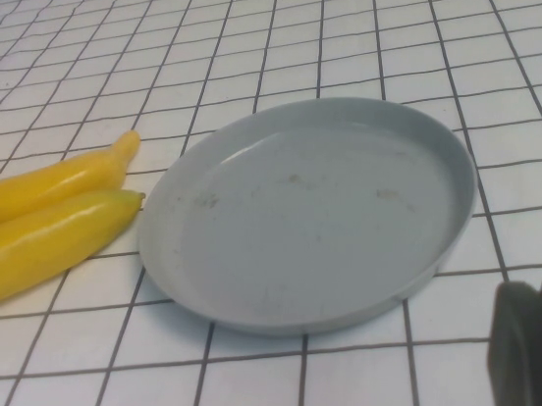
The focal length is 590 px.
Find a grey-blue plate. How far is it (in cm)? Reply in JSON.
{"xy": [315, 212], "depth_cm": 35.6}
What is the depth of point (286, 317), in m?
0.30
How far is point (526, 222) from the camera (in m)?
0.32
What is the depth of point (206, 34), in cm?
57.7
